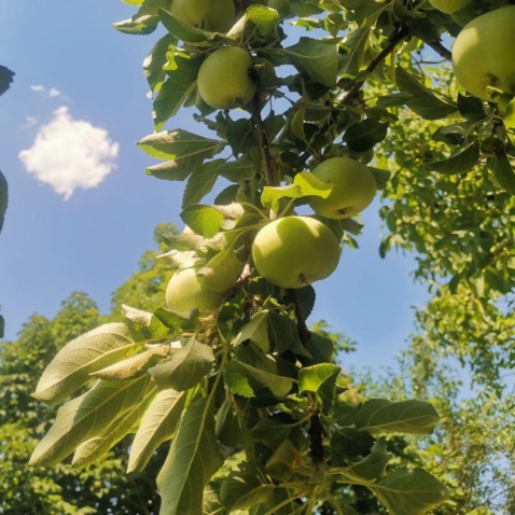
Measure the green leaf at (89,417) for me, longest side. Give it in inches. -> 4.6 in
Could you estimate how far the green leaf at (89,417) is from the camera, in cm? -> 71.0 cm
